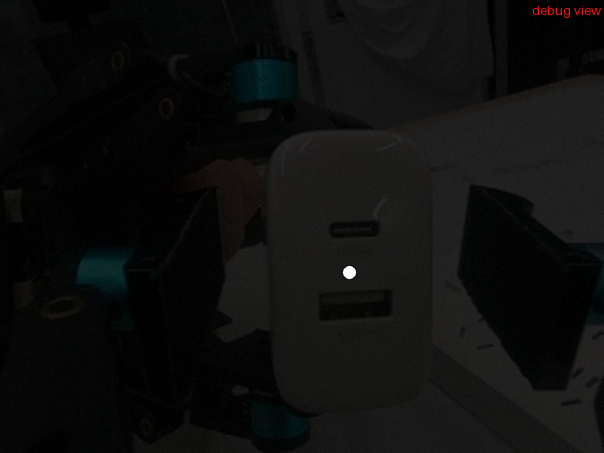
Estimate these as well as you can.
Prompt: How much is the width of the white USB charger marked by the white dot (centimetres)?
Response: 2.9 centimetres.

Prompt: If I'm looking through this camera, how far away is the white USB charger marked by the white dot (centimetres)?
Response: 7.8 centimetres.

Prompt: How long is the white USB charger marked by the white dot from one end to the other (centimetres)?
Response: 5.1 centimetres.

